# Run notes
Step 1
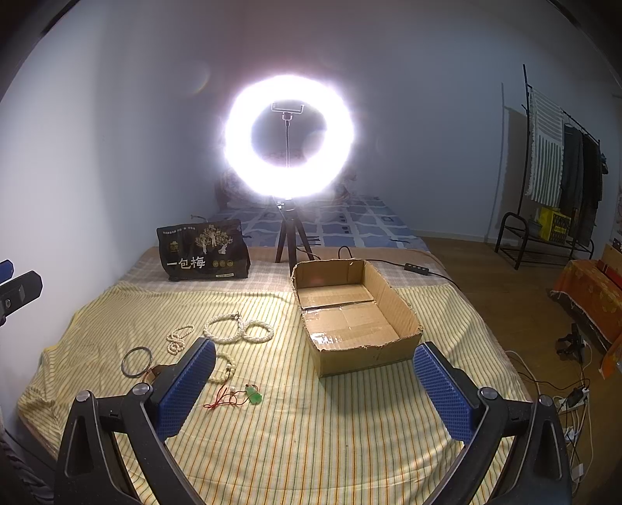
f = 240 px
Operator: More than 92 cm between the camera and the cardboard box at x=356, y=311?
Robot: nope
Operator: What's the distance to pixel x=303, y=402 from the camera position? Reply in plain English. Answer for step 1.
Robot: Close to 29.0 cm.
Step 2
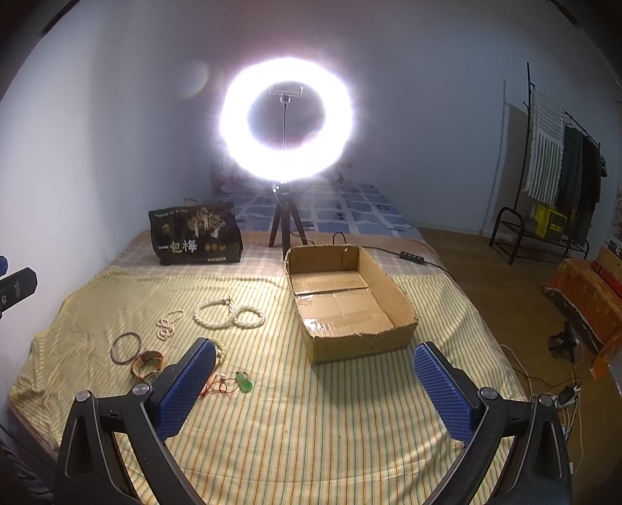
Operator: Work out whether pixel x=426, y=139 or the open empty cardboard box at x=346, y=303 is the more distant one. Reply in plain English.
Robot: I think pixel x=426, y=139.
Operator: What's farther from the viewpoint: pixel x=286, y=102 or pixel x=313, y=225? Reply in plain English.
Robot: That's pixel x=313, y=225.
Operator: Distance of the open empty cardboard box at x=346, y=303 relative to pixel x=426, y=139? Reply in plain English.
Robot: That's roughly 171.1 cm.
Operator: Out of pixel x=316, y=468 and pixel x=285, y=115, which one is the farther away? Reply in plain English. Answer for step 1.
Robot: Pixel x=285, y=115 is the more distant one.
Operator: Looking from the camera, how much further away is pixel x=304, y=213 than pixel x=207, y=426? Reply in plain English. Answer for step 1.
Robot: It's 93.1 cm farther away.
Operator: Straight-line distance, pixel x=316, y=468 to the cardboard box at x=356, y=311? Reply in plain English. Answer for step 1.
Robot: Best guess: 30.9 cm.
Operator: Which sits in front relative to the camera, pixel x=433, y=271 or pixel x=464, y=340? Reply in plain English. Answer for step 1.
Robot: Pixel x=464, y=340 is closest.
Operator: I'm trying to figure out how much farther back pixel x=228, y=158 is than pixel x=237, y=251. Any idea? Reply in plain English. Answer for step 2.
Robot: 57.6 cm, approximately.
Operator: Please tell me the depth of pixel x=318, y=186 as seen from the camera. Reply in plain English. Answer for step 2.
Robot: I'd estimate 126.4 cm.
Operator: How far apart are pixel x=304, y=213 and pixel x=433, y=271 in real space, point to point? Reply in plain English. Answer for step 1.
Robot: Approximately 73.4 cm.
